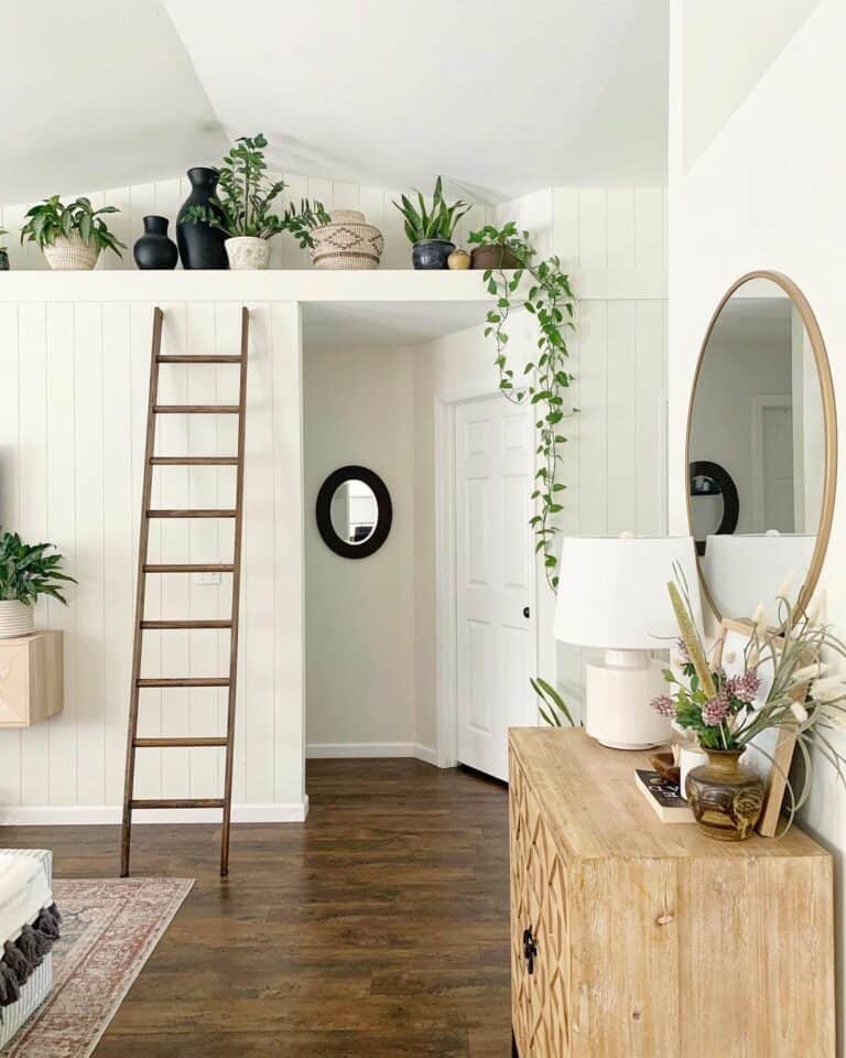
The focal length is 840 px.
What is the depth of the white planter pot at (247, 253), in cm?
379.9
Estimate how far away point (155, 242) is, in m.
3.840
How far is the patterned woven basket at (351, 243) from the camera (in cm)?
385.5
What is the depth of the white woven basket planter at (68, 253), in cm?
379.7
